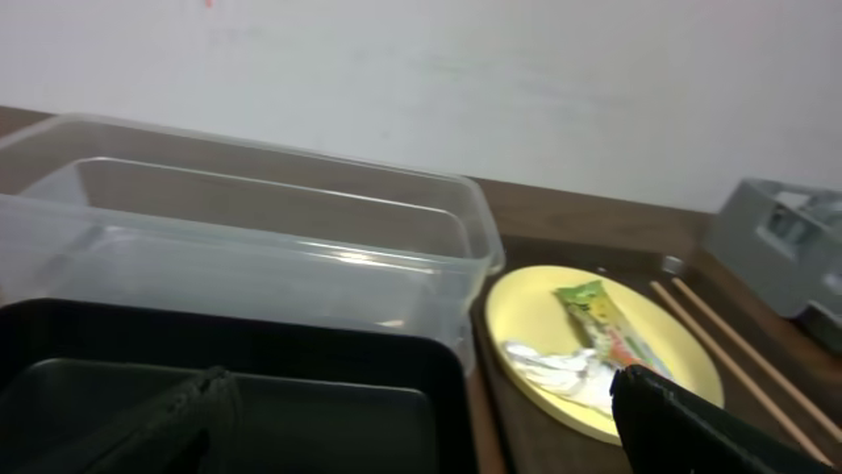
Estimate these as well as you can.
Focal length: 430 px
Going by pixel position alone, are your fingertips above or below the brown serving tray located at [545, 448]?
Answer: Above
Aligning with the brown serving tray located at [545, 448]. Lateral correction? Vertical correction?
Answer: Right: 7.8 centimetres / down: 16.7 centimetres
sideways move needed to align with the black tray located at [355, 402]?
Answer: Left: 4.3 centimetres
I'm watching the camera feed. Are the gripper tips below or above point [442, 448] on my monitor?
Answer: Above
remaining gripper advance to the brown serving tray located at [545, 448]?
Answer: 11.4 centimetres
